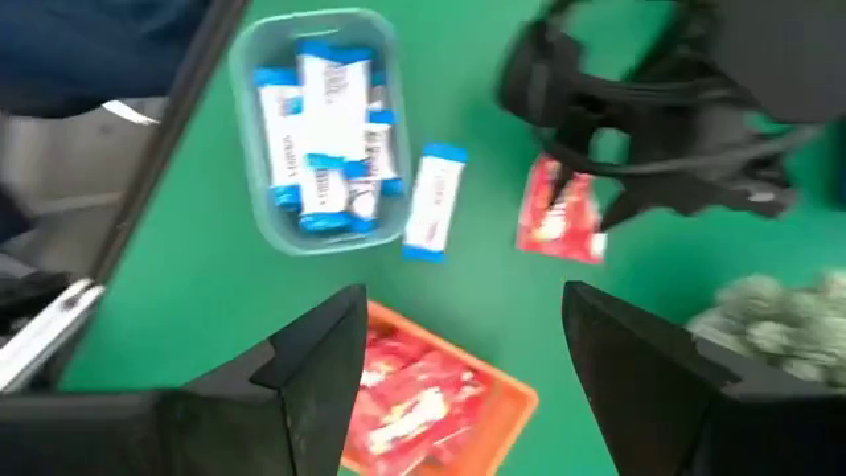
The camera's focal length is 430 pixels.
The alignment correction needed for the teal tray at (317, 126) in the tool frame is 8.4 cm to the left and 2.2 cm up.
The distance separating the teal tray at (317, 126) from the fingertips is 23.5 cm.
